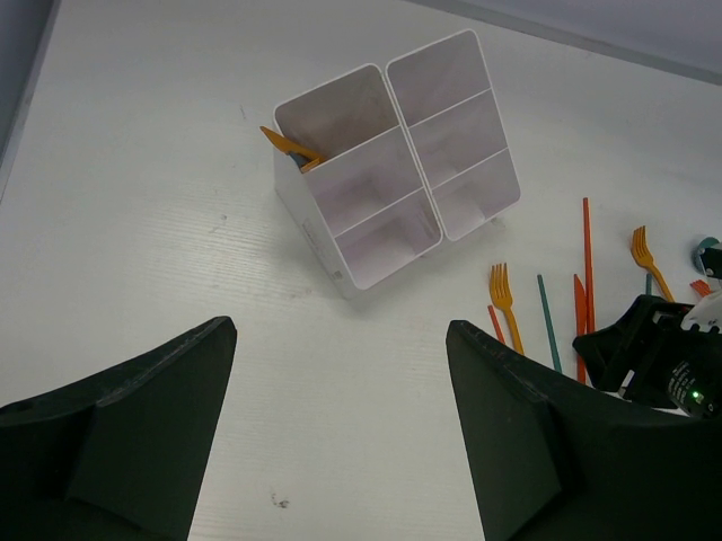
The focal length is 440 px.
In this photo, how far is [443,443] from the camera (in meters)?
0.425

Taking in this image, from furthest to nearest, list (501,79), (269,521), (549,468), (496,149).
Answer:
(501,79)
(496,149)
(269,521)
(549,468)

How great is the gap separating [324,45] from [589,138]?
33.5cm

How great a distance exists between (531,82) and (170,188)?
0.435m

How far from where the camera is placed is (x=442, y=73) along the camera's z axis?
0.401m

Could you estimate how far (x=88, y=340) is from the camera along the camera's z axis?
0.382m

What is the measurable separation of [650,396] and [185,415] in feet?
1.342

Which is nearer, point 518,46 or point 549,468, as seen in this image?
point 549,468

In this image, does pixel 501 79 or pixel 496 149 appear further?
pixel 501 79

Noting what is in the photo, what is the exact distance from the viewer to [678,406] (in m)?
0.349

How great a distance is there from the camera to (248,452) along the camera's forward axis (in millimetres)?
389

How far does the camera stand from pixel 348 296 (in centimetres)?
42.4

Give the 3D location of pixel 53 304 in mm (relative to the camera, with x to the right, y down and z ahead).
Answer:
(-265, 24, 382)

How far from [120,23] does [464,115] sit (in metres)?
0.360

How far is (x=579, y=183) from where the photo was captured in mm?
518

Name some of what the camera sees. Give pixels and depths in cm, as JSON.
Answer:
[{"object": "orange utensil", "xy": [292, 147], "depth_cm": 32.3}]

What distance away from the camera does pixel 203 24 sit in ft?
1.517

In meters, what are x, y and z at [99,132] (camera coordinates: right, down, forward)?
(-0.247, -0.139, 0.419)
